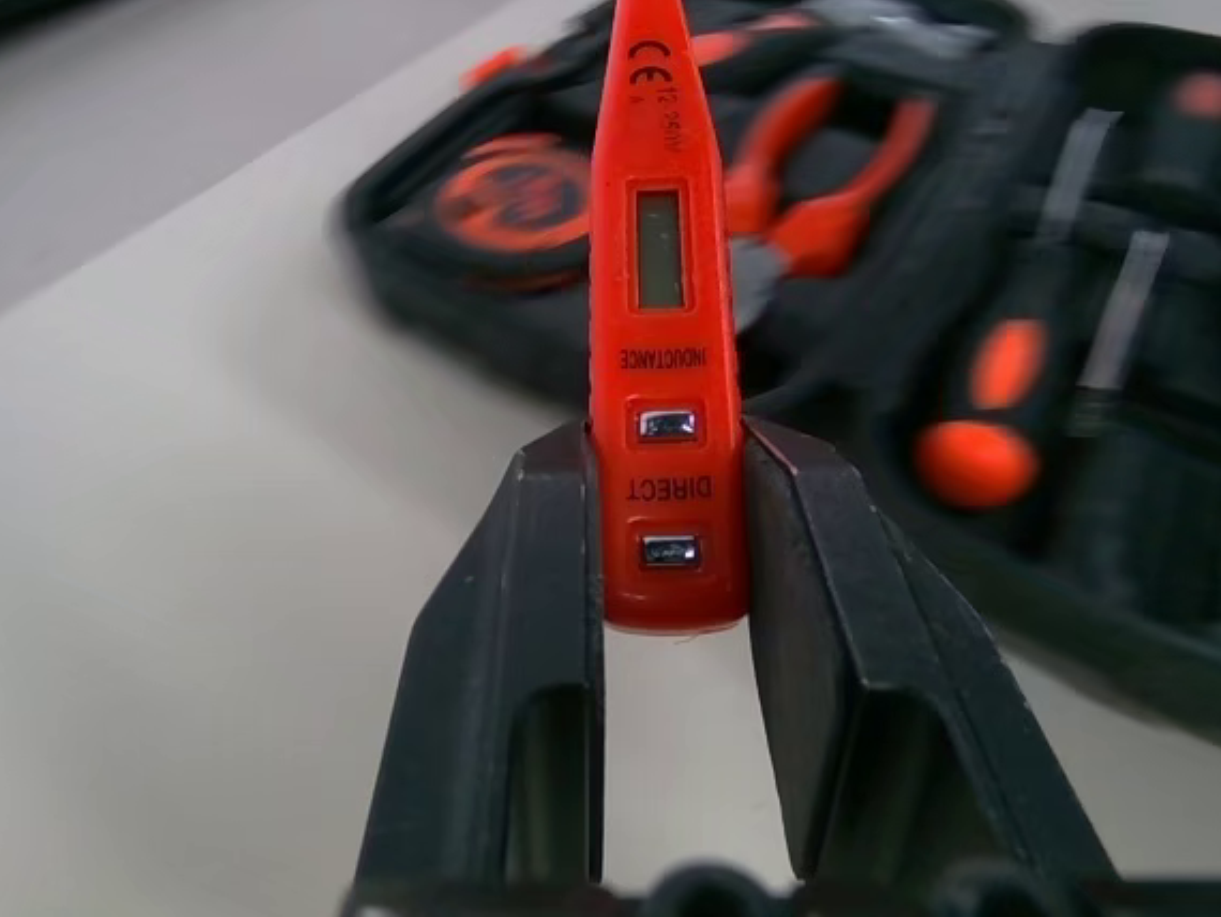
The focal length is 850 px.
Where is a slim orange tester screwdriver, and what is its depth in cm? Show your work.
Pixel: (650, 253)
Edges: (590, 265), (727, 257)
Apparent span = √((727 - 590)² + (265 - 257)²) = 137 px
Actual span ≈ 1.6 cm
Depth = focal length × actual span / apparent span = 850 × 1.6 / 137 = 9.9 cm
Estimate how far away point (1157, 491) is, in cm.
16.9
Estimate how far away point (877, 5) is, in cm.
31.3
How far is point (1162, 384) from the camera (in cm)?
19.2
